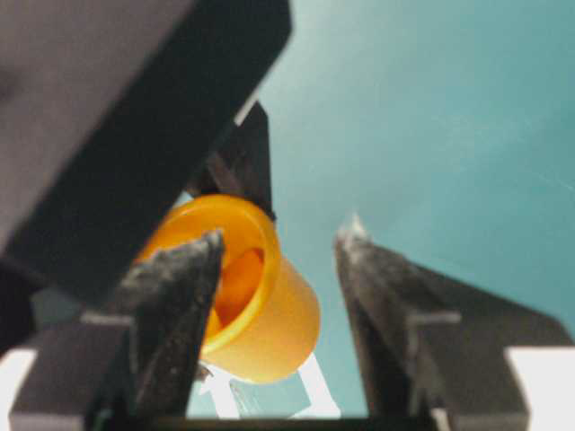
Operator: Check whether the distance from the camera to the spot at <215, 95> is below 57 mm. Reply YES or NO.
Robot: NO
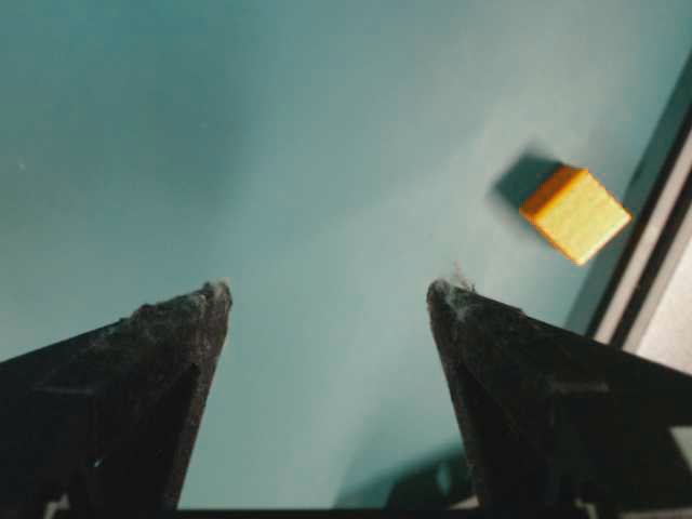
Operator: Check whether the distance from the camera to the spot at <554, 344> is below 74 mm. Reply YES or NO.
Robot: NO
